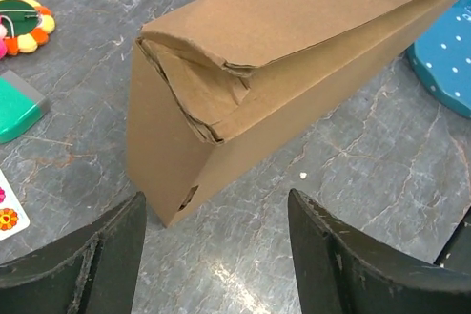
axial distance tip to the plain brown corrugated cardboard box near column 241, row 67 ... 3.7cm
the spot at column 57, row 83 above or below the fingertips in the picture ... above
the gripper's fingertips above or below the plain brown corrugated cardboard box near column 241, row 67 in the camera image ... below
